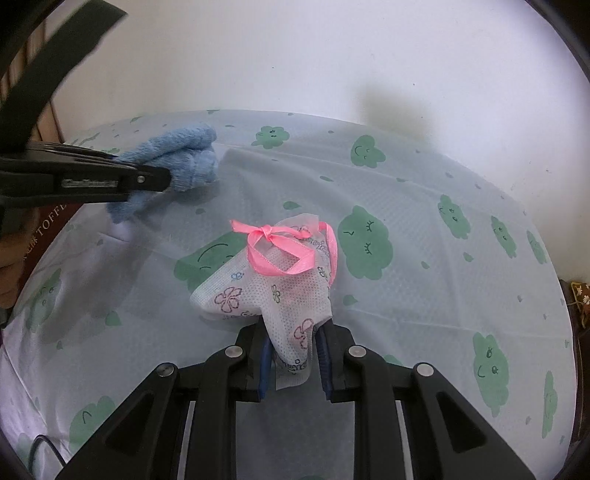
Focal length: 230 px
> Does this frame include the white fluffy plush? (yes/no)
no
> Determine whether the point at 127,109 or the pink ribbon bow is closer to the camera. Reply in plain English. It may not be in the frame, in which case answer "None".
Looking at the point at 127,109 and the pink ribbon bow, what sits nearer the lens is the pink ribbon bow.
